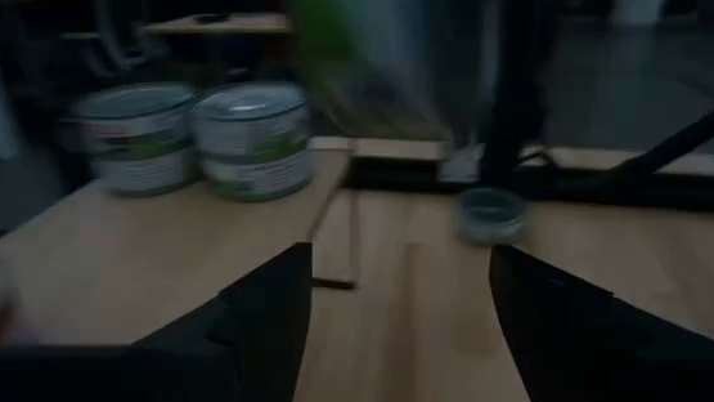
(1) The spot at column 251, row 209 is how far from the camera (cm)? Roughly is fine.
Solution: Somewhere near 29 centimetres.
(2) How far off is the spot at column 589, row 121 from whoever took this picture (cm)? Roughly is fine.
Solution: Approximately 289 centimetres.
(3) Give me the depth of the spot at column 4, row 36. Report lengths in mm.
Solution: 2629 millimetres.
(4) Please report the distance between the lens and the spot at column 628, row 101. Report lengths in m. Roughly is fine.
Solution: It's roughly 3.24 metres from the lens.
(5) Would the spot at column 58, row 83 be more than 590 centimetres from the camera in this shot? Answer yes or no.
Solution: No
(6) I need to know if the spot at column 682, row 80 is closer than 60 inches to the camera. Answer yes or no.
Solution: No
